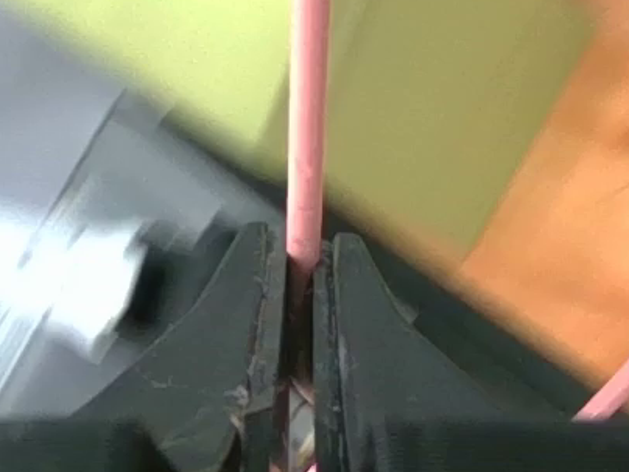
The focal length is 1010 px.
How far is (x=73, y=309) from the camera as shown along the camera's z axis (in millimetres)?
516

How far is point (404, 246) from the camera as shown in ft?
1.993

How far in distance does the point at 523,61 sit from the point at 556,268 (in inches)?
4.39

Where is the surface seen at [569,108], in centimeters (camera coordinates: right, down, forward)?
(14.2, -7.2, 55.8)

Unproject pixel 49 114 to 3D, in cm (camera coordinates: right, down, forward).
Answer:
(-21.0, -9.7, 79.0)

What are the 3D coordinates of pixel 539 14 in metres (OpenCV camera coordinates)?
(0.118, -0.116, 0.519)

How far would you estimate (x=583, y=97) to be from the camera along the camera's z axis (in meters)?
0.554

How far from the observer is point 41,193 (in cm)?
82.0

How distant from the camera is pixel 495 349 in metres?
0.549

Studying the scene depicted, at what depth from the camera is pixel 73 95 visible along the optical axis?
79.5cm

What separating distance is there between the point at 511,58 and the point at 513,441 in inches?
19.80

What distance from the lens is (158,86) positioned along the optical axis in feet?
1.641

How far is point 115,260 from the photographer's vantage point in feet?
1.684

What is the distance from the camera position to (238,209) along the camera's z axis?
0.704 m
